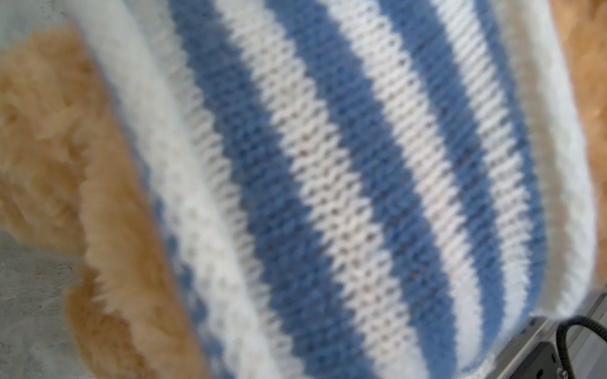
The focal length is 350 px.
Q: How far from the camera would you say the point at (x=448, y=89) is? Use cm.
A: Around 5.9cm.
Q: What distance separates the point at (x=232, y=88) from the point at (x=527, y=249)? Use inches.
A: Around 2.3in.
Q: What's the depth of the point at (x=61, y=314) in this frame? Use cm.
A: Around 17.8cm.
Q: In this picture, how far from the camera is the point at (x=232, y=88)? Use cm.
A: Around 5.6cm.
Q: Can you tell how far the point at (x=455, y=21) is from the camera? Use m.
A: Around 0.060m.
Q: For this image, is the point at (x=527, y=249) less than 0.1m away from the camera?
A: Yes.
